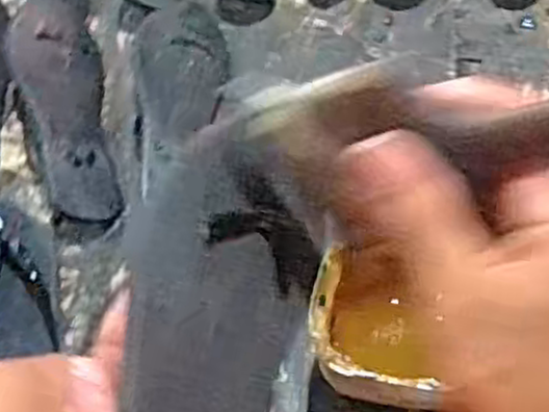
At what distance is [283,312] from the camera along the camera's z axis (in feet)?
1.121

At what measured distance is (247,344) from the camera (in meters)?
0.318

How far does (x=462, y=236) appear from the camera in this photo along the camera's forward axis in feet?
0.885

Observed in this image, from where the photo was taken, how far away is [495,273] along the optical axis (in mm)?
266

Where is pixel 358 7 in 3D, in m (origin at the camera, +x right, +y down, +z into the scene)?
(0.086, -0.204, 0.806)

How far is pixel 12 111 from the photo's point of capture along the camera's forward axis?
799 millimetres

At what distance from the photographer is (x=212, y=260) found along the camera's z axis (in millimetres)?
312

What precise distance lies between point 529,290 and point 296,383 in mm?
416

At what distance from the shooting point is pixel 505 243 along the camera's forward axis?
0.265 meters

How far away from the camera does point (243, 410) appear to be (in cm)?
31.4

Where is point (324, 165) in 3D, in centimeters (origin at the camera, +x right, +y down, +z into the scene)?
(1.9, -1.5, 28.9)

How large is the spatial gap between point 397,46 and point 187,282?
52.4 cm

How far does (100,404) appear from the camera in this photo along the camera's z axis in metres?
0.289

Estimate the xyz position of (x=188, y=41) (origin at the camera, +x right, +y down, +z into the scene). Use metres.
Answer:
(-0.083, -0.162, 0.787)
